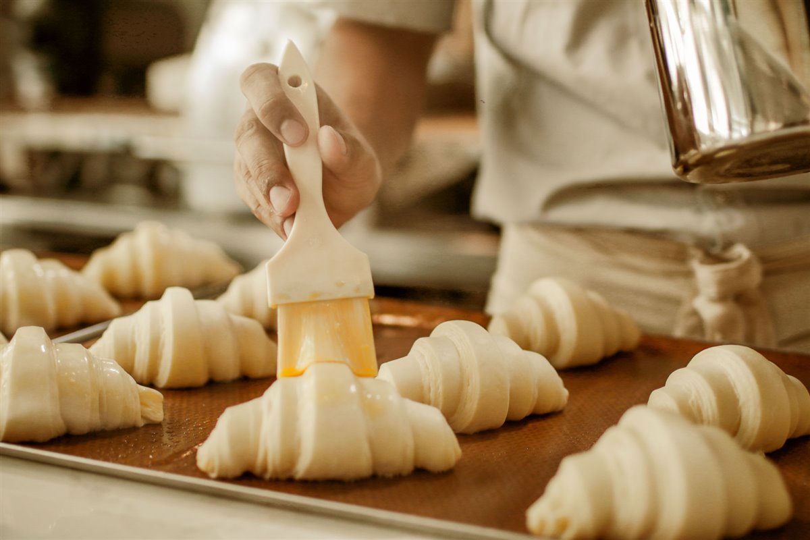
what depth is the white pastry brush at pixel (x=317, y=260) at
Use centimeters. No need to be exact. 74
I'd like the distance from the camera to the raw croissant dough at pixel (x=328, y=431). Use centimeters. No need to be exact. 66
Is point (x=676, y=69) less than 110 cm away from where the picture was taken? Yep
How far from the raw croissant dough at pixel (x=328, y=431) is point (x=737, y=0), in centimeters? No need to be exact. 31
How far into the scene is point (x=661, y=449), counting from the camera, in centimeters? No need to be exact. 61
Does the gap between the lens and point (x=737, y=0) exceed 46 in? Nope
